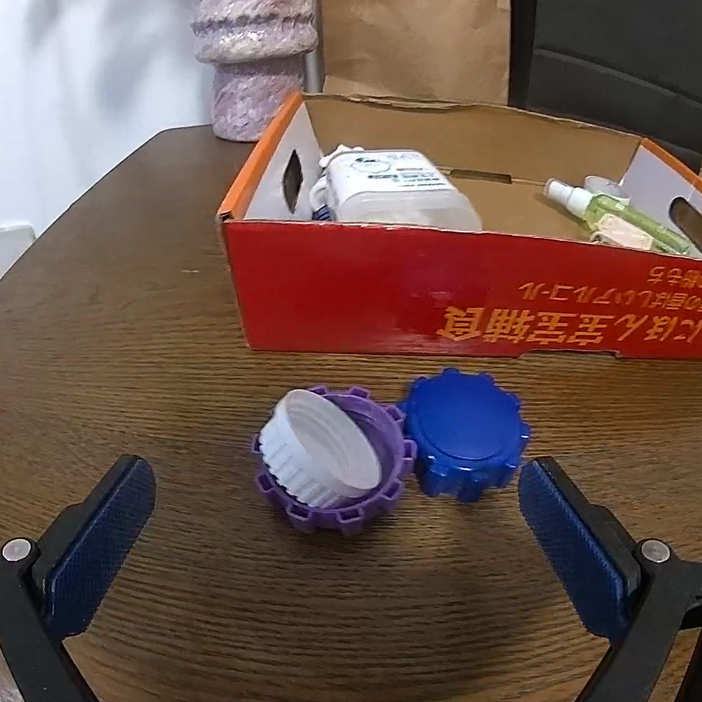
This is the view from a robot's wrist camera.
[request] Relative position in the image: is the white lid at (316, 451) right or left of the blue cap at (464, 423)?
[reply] Left
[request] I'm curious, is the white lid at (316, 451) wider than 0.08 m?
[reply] No
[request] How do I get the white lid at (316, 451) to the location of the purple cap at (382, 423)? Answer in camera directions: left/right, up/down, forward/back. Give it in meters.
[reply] Right by 0.022 m / up by 0.003 m / forward by 0.025 m
